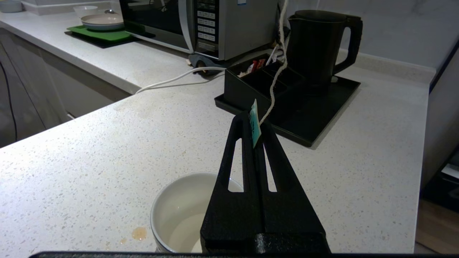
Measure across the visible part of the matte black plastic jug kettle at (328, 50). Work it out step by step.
Physical size ≈ 17.9 cm
Edge pixels: (288, 45), (356, 55)
Size in the image = √((356 − 288)² + (55 − 45)²) = 69 px
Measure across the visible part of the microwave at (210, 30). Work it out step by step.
Physical size ≈ 56.5 cm
Edge pixels: (126, 30), (274, 30)
Size in the image = 274 − 126 = 148 px
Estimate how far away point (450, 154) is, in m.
0.772
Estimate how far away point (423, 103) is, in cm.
59.4
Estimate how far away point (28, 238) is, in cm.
27.5
